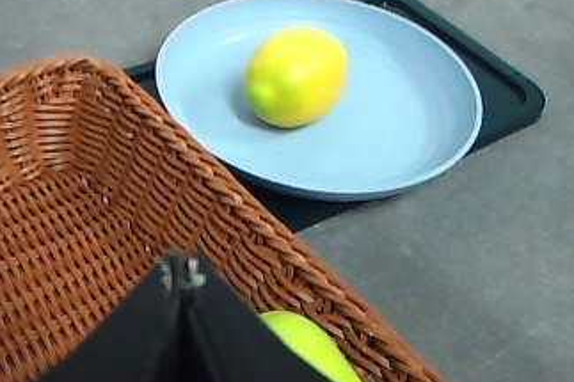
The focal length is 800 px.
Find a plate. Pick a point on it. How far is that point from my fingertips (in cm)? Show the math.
Where the fingertips would meet: at (188, 310), depth: about 12.3 cm
Plate: at (404, 123), depth: about 51.1 cm
Forward = object depth - fingertip depth = 51.1 - 12.3 = 38.8 cm
Right of the fingertips: about 14.0 cm
Down from the fingertips: about -2.5 cm
Total distance = sqrt(forward^2 + right^2 + down^2) = sqrt(38.8^2 + 14.0^2 + (-2.5)^2) = 41.3 cm
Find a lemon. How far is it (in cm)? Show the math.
Pixel: (297, 71)
Edge pixels: (256, 114), (334, 36)
Apparent size = sqrt((334 - 256)^2 + (114 - 36)^2) = 110 px
Physical size: about 6.9 cm
Distance from the camera = focal length * physical size / apparent size = 800 * 6.9 / 110 = 50.2 cm
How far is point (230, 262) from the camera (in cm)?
37.4
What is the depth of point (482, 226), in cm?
45.7
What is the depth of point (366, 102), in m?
0.527
